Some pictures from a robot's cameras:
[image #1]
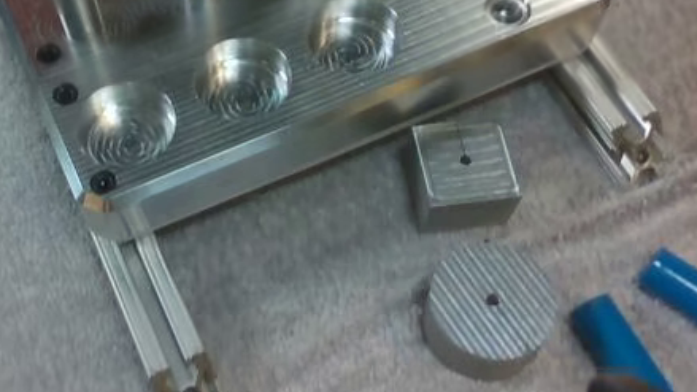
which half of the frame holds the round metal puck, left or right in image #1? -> right
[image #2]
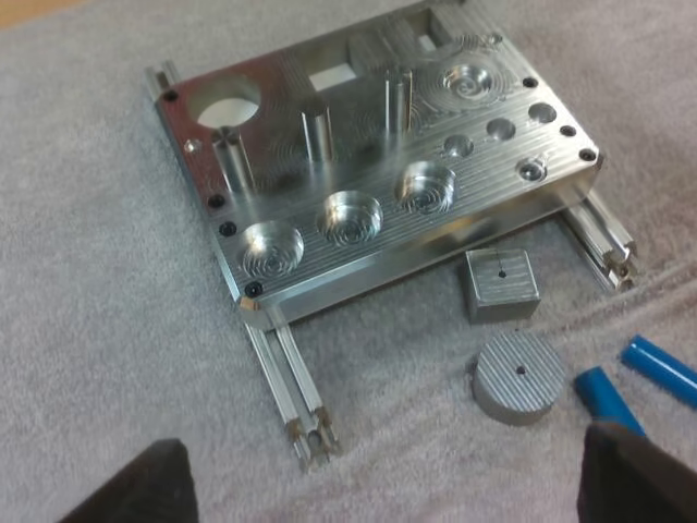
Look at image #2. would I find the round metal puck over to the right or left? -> right
